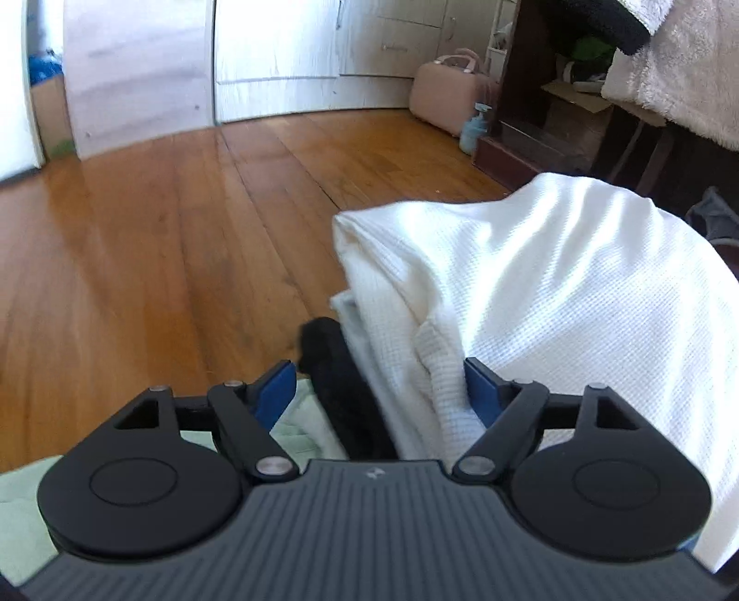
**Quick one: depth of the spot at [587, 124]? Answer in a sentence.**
The z-distance from the camera to the spot at [587, 124] is 26.9in.

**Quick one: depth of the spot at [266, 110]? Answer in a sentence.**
The z-distance from the camera to the spot at [266, 110] is 36.1in.

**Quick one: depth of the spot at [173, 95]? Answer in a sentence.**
The z-distance from the camera to the spot at [173, 95] is 28.6in.

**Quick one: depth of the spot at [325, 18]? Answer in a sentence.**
The z-distance from the camera to the spot at [325, 18] is 30.9in.

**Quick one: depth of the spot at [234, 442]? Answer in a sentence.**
The z-distance from the camera to the spot at [234, 442] is 2.6in.

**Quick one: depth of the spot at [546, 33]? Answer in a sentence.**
The z-distance from the camera to the spot at [546, 33] is 24.3in.

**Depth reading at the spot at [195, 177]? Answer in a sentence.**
From where the picture was taken, the spot at [195, 177] is about 24.6in away.

